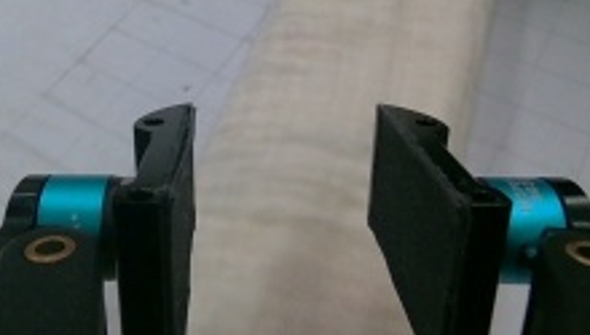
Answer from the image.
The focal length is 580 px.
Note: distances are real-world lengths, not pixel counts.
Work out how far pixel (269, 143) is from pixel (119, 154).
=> 49mm
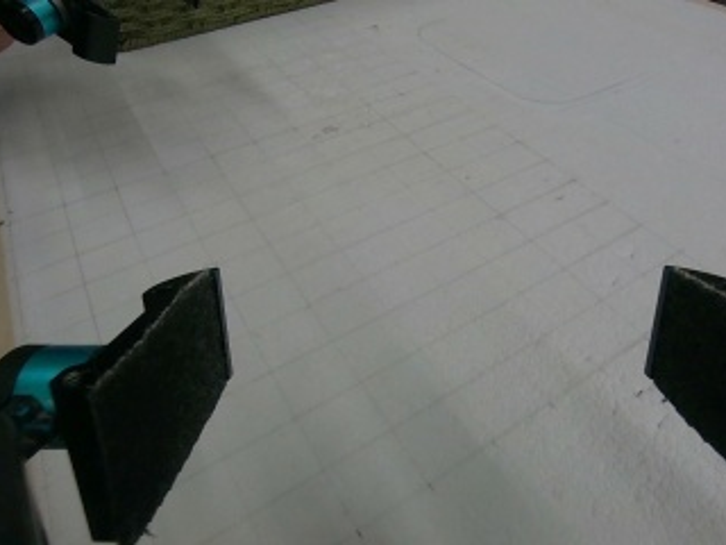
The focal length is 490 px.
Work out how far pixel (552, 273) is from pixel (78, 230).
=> 206mm
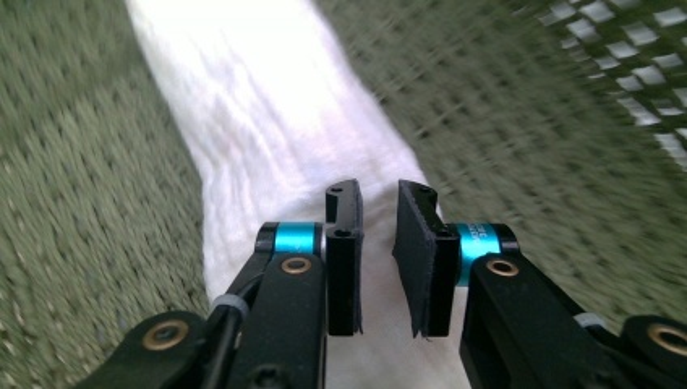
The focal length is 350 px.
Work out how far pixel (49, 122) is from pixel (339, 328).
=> 172mm
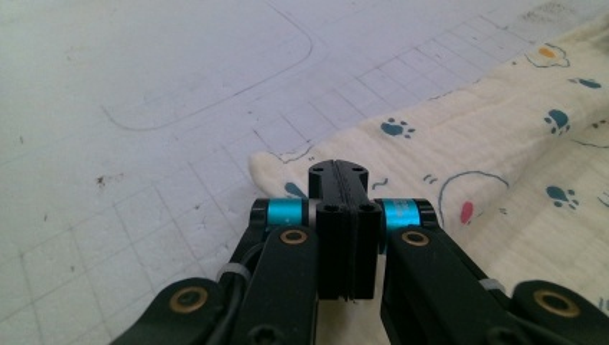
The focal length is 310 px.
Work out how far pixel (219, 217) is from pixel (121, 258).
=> 44mm
